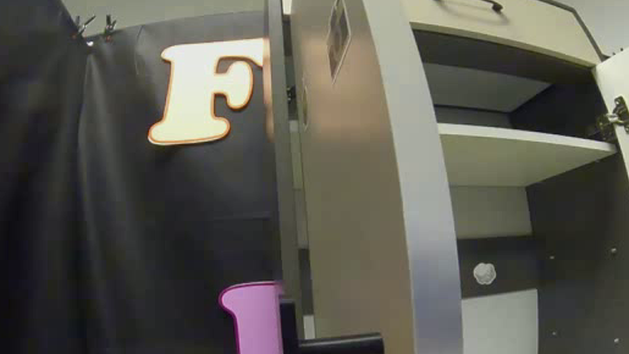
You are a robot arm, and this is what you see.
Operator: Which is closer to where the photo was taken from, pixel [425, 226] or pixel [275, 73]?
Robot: pixel [425, 226]
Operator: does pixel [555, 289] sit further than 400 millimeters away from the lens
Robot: yes
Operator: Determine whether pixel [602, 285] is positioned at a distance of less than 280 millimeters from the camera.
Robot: no
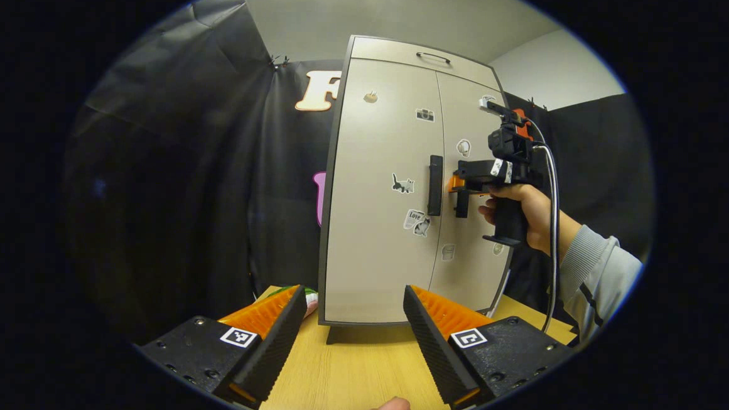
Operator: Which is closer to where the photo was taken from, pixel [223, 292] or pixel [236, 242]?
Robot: pixel [223, 292]
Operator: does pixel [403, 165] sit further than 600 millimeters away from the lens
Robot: no
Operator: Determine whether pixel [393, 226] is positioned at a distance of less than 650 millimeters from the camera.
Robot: yes
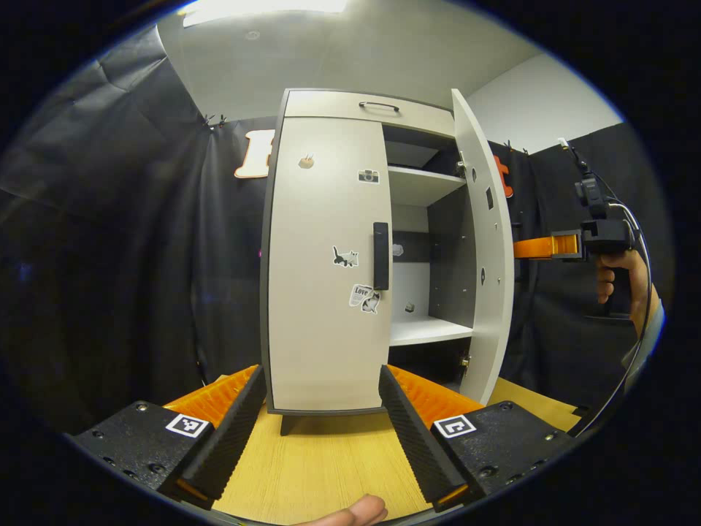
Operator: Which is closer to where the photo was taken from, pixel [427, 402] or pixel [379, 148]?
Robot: pixel [427, 402]
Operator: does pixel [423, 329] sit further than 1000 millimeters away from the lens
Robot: no
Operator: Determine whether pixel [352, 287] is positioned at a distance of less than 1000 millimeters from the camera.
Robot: yes
